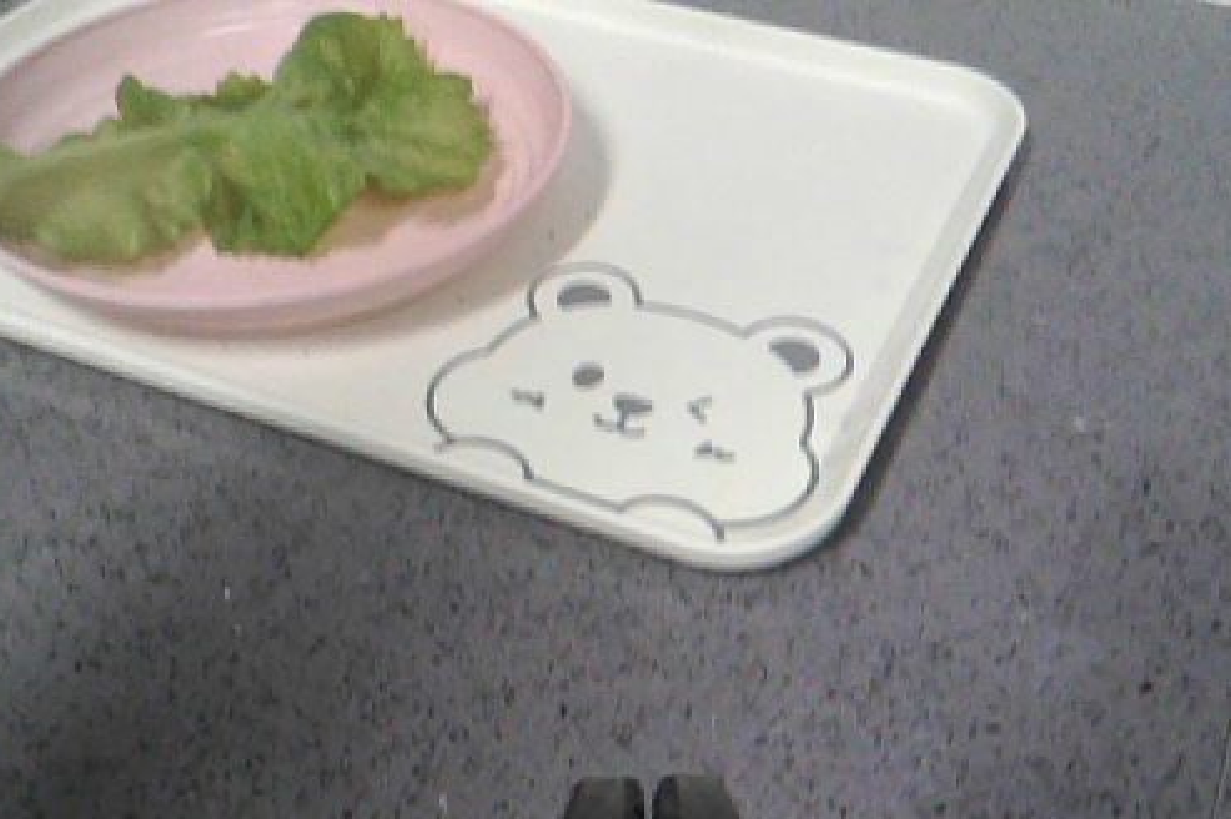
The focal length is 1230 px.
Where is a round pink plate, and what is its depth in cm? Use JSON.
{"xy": [388, 250], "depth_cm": 39.4}
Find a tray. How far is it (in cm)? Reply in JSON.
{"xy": [665, 373], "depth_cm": 36.0}
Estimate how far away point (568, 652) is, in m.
0.29
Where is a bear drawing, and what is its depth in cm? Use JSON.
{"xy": [620, 400], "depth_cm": 35.2}
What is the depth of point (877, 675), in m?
0.29
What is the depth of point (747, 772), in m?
0.27
